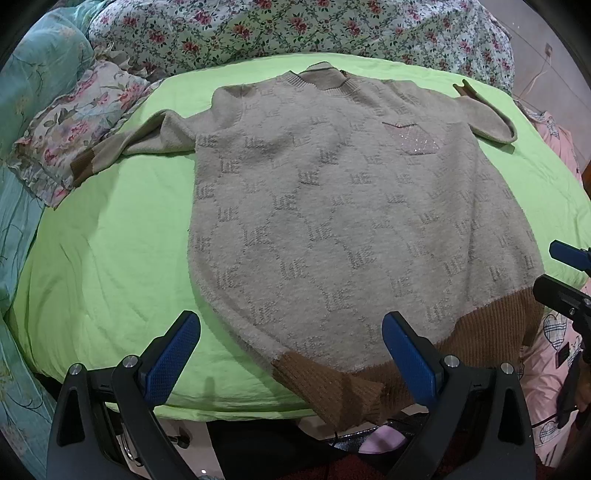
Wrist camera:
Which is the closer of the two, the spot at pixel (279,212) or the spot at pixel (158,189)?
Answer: spot at pixel (279,212)
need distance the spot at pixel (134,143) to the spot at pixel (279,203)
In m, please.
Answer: 0.345
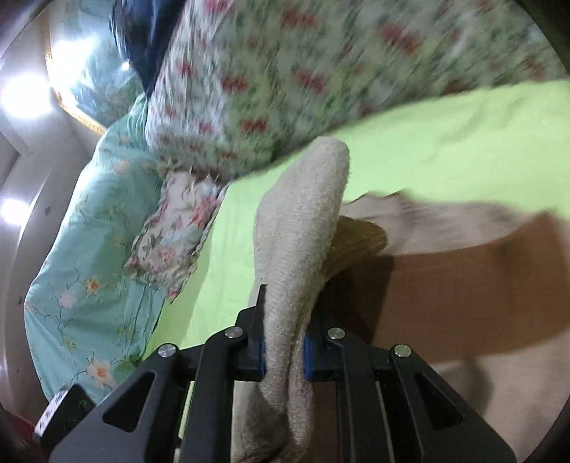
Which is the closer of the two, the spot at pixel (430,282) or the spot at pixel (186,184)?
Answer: spot at pixel (430,282)
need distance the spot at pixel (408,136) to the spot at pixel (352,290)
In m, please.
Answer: 0.192
